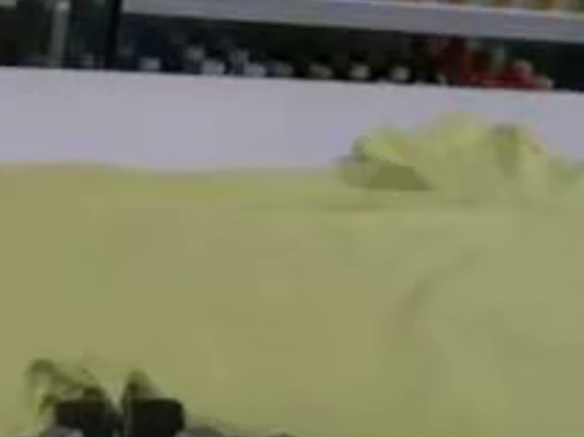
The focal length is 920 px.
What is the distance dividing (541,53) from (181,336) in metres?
1.46

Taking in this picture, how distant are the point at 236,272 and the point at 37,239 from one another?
0.285 ft

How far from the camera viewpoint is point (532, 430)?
360 millimetres

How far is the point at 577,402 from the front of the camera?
15.23 inches

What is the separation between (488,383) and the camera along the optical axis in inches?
15.00

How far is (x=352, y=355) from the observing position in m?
0.37

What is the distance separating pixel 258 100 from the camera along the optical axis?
0.60 m

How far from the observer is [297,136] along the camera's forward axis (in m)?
0.56

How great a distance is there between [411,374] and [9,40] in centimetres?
84.6

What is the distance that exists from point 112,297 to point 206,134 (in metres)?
0.19

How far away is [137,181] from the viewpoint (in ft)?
1.48

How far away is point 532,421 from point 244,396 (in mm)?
109

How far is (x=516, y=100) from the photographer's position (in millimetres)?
736

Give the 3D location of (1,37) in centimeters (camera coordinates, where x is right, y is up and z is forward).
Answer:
(-35.9, 22.6, 108.7)

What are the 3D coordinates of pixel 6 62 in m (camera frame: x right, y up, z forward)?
(-0.347, 0.192, 1.075)

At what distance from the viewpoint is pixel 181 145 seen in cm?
50.5

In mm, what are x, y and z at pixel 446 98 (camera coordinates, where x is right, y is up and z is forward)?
(105, 87, 702)
